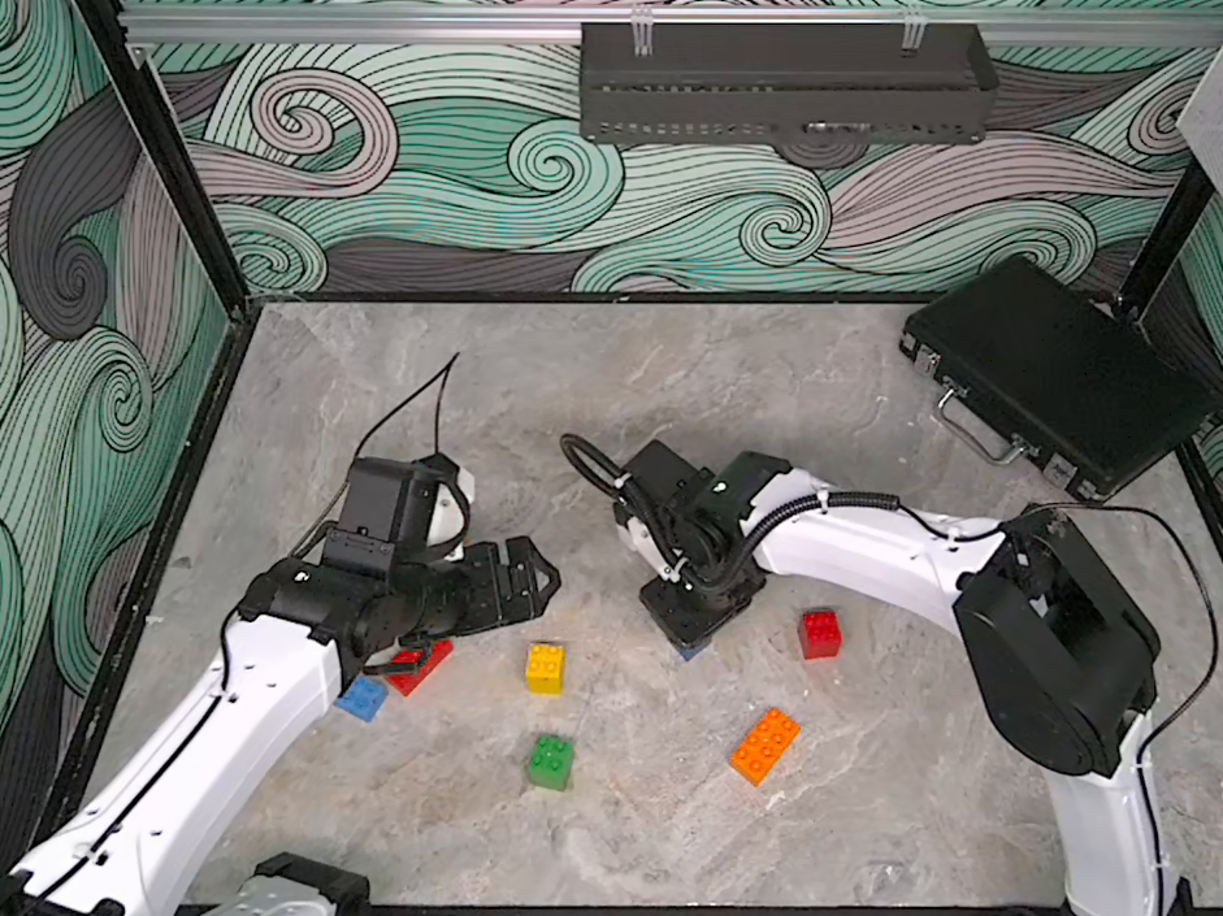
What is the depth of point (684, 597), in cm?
80.6
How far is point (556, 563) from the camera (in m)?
0.992
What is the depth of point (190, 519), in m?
1.031
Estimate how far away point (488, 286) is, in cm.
126.3
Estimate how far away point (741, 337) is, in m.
1.204
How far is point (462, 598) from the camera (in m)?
0.723
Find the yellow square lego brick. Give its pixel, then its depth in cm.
(546, 665), 88.0 cm
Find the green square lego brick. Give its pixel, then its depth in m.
(550, 759), 0.822 m
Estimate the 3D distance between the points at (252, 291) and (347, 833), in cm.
73.9
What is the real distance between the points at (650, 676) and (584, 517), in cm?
19.1
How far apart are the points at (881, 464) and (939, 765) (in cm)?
33.6
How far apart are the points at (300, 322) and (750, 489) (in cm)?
76.5
